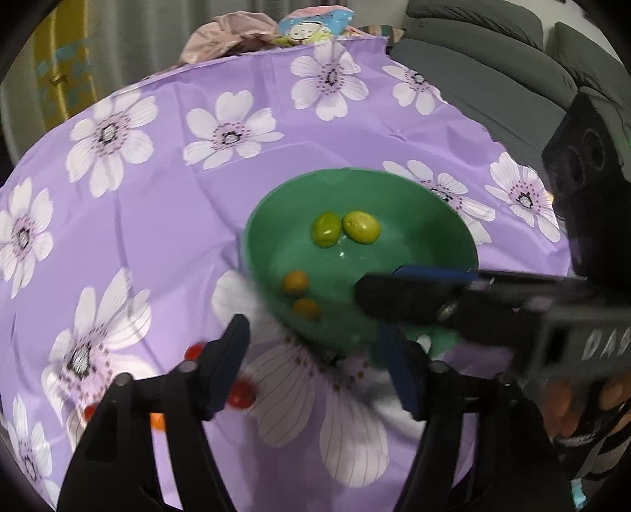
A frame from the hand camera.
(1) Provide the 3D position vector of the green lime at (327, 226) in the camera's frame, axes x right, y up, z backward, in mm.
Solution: 13, 35, -276
